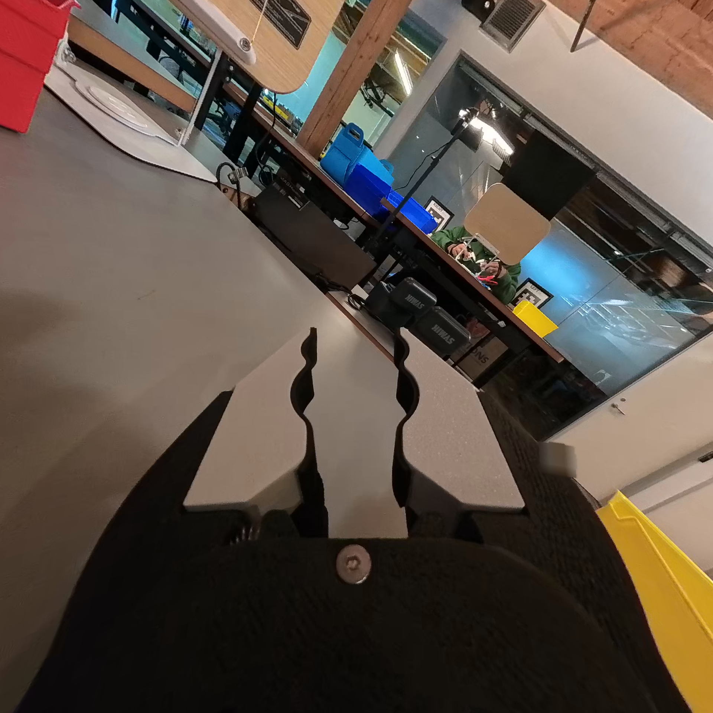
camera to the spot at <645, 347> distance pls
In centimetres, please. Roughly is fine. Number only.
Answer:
310
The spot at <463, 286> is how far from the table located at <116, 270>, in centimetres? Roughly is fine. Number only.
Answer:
162
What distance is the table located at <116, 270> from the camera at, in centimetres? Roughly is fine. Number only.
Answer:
20
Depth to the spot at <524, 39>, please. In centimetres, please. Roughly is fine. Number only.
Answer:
288
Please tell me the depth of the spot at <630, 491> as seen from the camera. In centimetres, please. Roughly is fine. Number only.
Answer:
337
